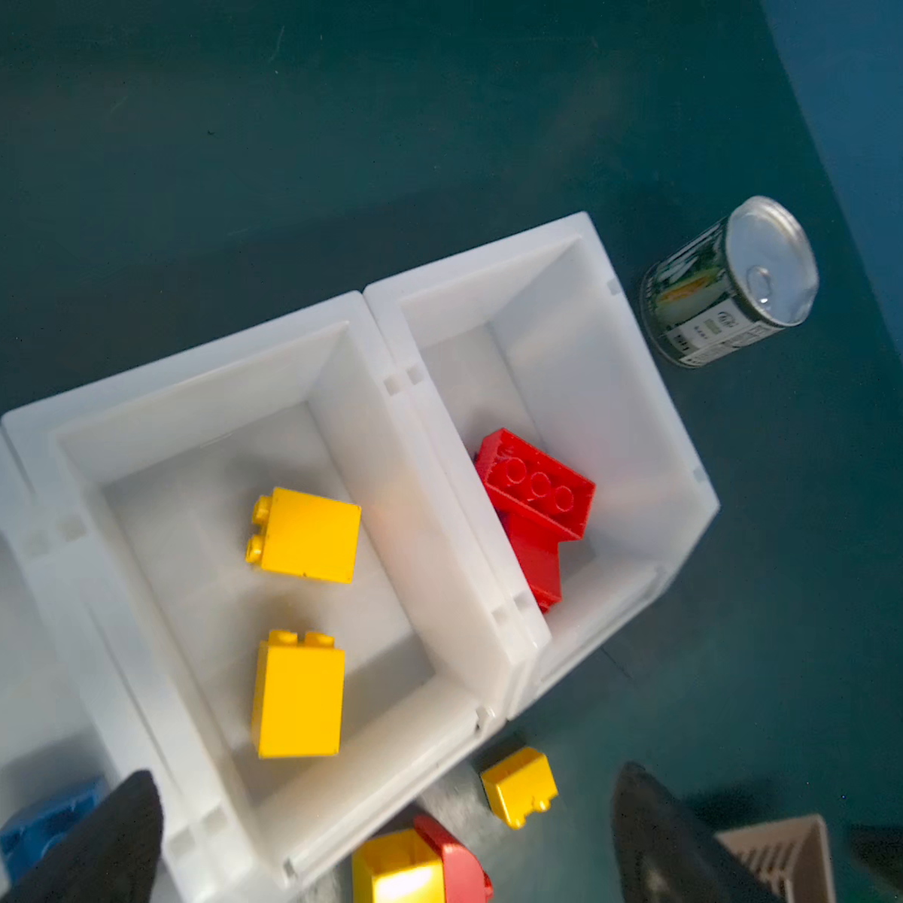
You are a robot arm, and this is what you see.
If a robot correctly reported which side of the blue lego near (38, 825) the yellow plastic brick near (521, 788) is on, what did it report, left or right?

right

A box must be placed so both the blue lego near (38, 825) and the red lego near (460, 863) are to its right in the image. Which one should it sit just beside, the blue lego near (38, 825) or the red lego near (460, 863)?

the blue lego

